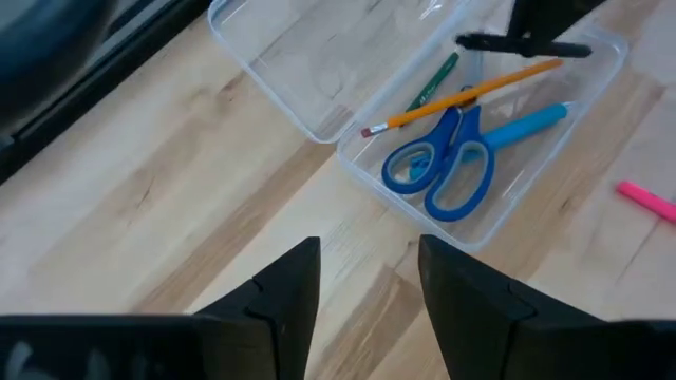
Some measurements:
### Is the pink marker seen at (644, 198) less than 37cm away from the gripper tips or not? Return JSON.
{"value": true}

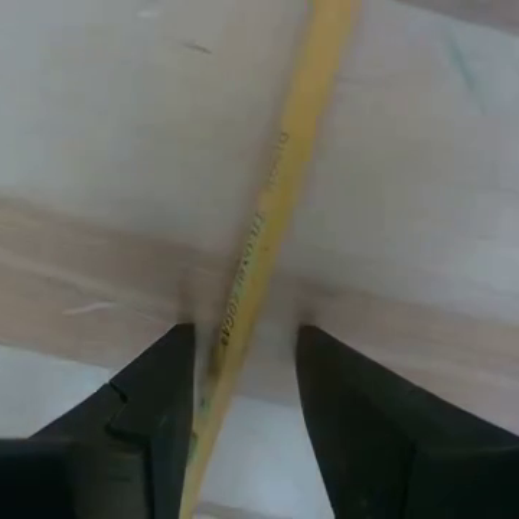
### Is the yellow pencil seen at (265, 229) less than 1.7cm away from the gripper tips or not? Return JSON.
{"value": false}

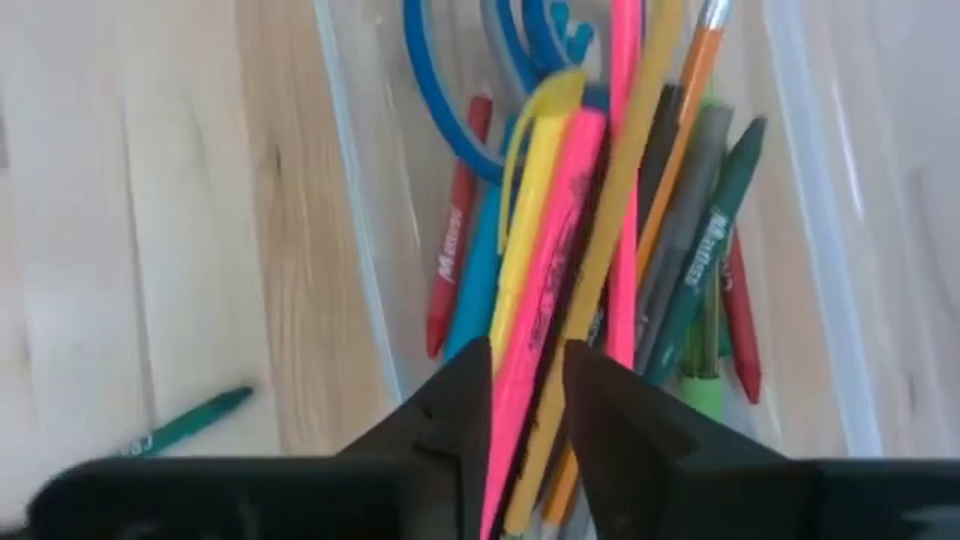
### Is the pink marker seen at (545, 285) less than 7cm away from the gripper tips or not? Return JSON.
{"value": true}

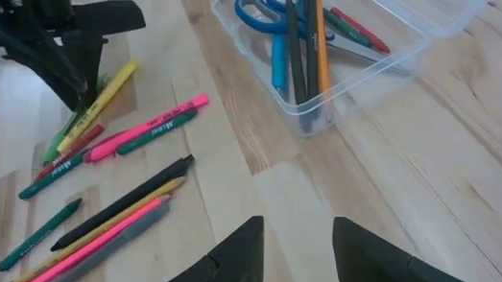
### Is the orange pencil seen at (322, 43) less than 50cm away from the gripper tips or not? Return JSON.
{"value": true}

